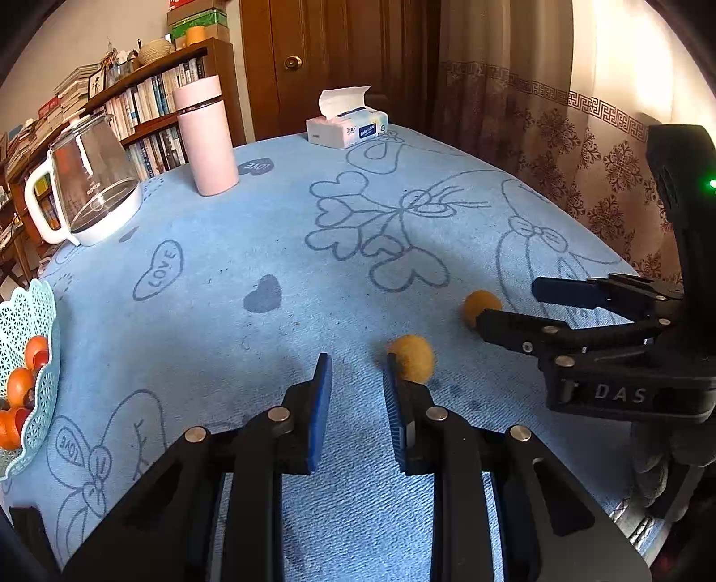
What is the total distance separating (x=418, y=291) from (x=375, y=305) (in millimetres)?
34

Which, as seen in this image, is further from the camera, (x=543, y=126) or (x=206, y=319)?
(x=543, y=126)

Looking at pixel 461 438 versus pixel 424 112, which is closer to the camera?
pixel 461 438

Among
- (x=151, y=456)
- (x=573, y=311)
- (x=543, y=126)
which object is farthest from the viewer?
(x=543, y=126)

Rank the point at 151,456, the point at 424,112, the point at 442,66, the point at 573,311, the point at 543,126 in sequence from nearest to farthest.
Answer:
the point at 151,456 → the point at 573,311 → the point at 543,126 → the point at 442,66 → the point at 424,112

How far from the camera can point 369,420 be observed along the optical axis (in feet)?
0.43

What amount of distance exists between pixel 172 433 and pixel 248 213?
0.23m

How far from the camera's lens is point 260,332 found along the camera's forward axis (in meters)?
0.17

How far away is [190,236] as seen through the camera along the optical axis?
0.25 metres

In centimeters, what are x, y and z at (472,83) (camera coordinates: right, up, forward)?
(38.5, 68.8, 64.6)

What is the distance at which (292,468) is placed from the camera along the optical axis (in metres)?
0.06

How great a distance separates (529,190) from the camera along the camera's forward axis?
319 mm

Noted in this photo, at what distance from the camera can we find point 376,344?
166 mm

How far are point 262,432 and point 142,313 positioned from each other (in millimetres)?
191

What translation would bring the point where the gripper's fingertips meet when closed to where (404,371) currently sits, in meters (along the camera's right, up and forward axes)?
(0.025, -0.006, 0.006)

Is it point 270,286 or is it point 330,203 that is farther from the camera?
point 330,203

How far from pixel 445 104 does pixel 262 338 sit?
3.448ft

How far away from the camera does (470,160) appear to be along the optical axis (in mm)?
379

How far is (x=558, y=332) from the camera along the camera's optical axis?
0.287ft

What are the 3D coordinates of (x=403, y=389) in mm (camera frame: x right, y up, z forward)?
(17, -34, 93)

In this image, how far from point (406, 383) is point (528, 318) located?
0.07 metres

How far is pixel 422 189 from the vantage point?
1.003ft

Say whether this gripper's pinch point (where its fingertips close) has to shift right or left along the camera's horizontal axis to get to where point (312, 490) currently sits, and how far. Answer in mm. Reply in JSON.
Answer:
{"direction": "left", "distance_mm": 20}

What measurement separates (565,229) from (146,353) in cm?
43.9

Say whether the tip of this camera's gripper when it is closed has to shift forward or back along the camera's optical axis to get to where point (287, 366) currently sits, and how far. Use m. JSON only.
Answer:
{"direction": "forward", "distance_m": 0.024}

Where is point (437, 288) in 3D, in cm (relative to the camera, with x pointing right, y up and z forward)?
(6.0, 0.4, 19.6)

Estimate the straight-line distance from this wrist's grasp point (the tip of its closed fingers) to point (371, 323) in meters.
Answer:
0.05
